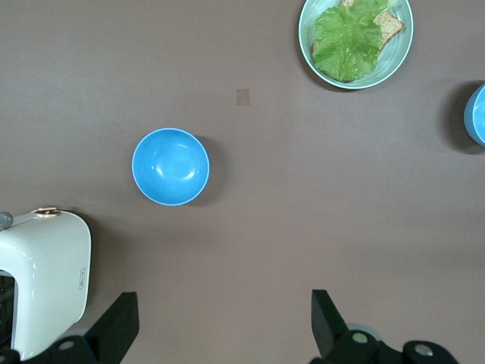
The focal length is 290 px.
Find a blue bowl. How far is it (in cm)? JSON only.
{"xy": [170, 161], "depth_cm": 55.1}
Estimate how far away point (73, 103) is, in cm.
54.5
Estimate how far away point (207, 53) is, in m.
0.532
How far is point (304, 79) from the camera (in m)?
0.536
